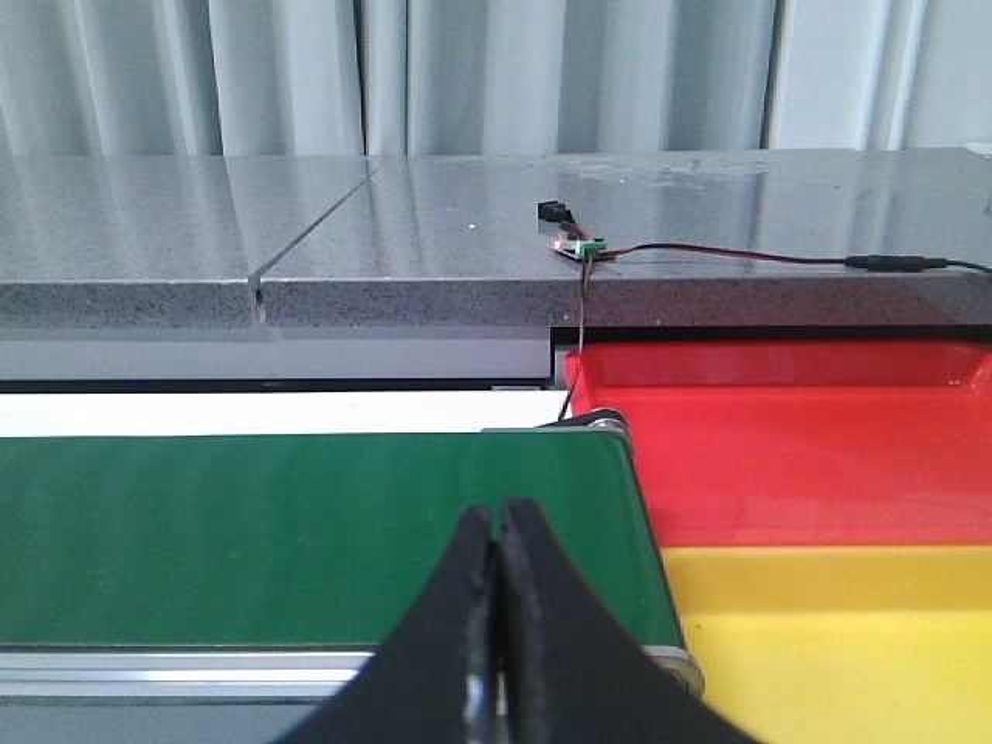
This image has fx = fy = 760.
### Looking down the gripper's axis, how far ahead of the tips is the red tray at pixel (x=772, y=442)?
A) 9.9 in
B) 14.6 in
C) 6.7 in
B) 14.6 in

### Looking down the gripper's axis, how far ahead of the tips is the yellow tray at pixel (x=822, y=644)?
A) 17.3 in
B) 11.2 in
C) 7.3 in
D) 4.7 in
C) 7.3 in

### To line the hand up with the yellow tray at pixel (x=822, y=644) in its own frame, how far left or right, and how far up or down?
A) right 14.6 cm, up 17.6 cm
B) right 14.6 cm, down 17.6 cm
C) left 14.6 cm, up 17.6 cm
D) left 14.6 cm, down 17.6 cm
B) right 14.6 cm, down 17.6 cm

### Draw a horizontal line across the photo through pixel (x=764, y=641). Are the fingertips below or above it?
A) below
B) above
B) above

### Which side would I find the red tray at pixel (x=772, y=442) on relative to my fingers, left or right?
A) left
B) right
B) right

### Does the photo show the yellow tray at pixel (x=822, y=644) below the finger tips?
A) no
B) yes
B) yes

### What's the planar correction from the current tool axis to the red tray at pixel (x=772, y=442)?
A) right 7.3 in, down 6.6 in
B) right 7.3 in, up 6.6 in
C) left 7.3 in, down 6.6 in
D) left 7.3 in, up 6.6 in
A) right 7.3 in, down 6.6 in

